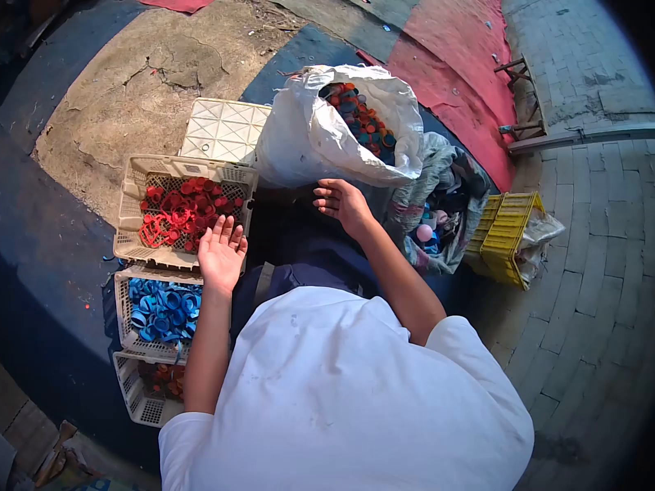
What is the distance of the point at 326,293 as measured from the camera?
380mm

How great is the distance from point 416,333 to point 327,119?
47.2 centimetres

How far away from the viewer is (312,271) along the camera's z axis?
511 millimetres

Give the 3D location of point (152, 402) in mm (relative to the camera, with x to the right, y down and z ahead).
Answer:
(-757, 712, 747)

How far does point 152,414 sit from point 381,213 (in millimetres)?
1249

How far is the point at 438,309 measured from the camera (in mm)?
392

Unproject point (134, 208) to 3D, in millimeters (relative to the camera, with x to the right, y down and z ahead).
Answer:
(-695, -138, 708)

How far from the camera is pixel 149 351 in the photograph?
2.196ft

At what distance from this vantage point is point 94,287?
1.040 m

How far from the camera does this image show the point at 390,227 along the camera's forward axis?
0.816 m

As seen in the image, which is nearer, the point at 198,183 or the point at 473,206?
the point at 198,183

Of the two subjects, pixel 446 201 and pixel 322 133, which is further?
pixel 446 201

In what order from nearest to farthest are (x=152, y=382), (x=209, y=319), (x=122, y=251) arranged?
(x=209, y=319), (x=122, y=251), (x=152, y=382)

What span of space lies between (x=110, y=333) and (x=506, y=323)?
111.64 inches

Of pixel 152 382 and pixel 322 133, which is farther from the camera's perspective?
pixel 152 382

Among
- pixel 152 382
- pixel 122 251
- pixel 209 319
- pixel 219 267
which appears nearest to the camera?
pixel 209 319

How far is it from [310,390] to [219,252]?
1.181ft

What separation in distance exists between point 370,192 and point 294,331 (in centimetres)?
72.1

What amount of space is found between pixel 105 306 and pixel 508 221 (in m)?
2.739

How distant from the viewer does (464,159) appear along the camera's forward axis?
0.825m

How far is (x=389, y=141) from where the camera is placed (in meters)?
0.710

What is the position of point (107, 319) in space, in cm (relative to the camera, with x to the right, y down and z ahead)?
(-139.9, 48.4, 109.3)

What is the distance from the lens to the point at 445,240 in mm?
995
